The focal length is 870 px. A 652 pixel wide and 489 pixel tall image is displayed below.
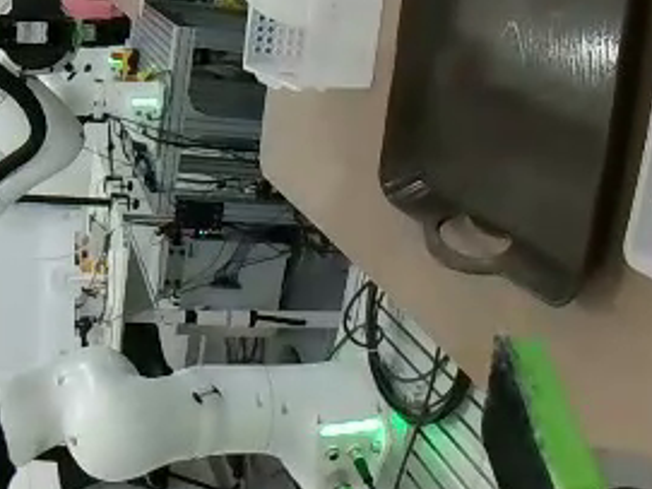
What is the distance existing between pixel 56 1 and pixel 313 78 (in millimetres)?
280

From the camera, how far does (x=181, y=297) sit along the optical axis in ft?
9.878

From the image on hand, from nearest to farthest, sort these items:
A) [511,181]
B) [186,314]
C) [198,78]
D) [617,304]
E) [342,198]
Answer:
1. [617,304]
2. [511,181]
3. [342,198]
4. [186,314]
5. [198,78]

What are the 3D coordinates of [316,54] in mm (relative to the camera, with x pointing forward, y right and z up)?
(777, -7, 172)

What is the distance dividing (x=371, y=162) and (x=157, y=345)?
229.6cm

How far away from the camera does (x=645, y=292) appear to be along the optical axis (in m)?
0.464

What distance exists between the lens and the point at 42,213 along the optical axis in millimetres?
2816

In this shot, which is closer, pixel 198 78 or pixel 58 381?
pixel 58 381

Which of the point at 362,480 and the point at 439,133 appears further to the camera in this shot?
the point at 362,480

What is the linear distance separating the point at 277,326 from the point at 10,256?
3.020 ft

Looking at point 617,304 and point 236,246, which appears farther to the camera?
point 236,246

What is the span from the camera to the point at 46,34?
825mm

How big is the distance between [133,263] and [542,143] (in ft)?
7.312

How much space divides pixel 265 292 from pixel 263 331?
61.8 centimetres

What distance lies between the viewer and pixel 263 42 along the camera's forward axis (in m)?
0.945

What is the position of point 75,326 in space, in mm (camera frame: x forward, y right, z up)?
(2796, -823, -279)

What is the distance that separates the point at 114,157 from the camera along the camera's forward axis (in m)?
2.952

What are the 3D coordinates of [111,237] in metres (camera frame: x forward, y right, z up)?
(2.776, -0.695, 0.020)

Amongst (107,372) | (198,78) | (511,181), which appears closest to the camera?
(511,181)

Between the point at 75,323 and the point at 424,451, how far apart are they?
2.046 metres

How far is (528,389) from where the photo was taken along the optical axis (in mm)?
123

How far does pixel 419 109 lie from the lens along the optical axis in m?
0.702

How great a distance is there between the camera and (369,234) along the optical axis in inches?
31.92
